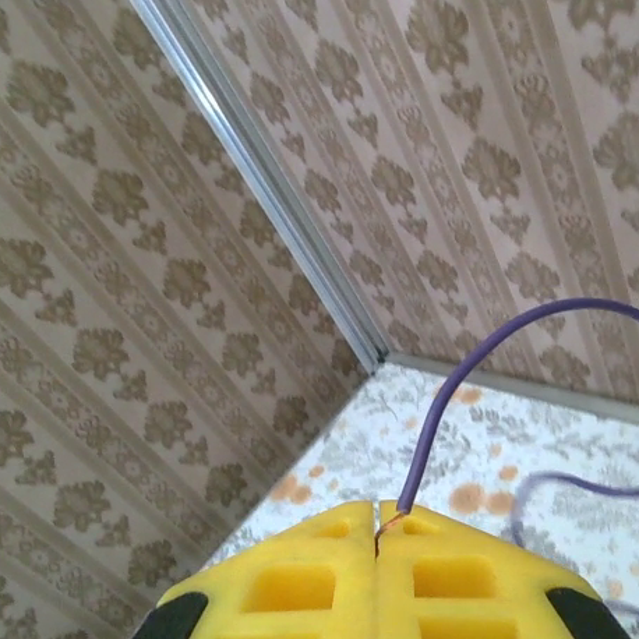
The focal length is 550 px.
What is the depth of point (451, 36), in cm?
46.1
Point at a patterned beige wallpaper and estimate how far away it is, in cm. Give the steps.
Pixel: (133, 356)
Opposite edges: (140, 23), (140, 615)
Span in the image = 615 - 23 = 592 px
True span ≈ 77.4 cm
Depth = focal length * true span / span in the image = 550 * 77.4 / 592 = 71.9 cm
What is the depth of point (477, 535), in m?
0.077
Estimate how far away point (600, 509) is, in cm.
53.0
